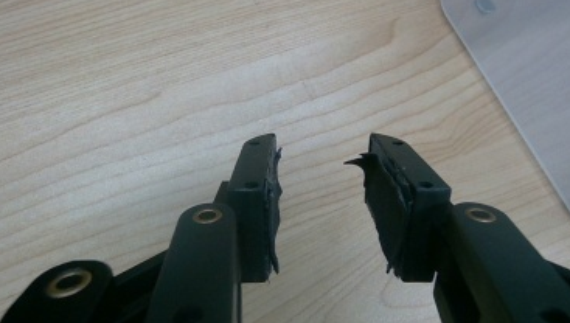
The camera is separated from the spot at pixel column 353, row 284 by 14.5 centimeters.
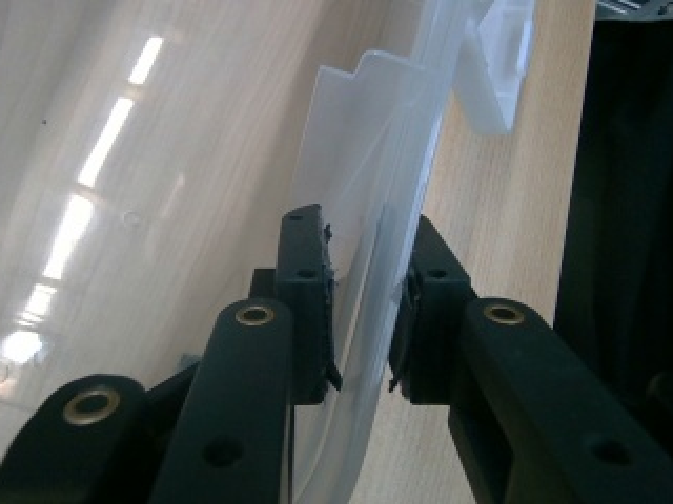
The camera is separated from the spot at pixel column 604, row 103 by 23.8 centimeters.
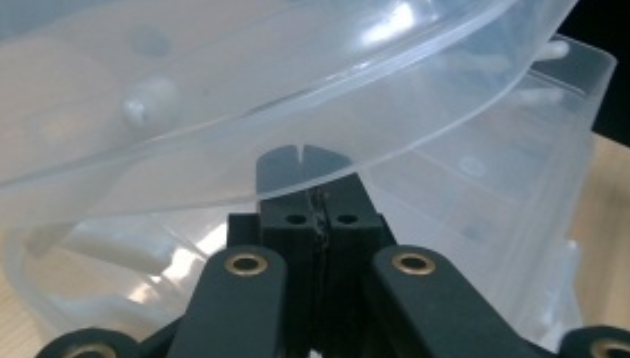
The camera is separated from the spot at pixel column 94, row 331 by 6.1 centimeters.
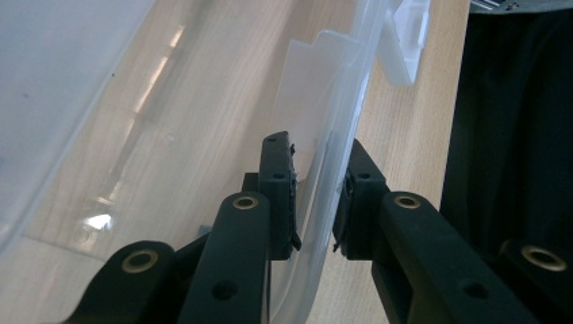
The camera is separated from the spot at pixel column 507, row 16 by 28.7 centimeters.
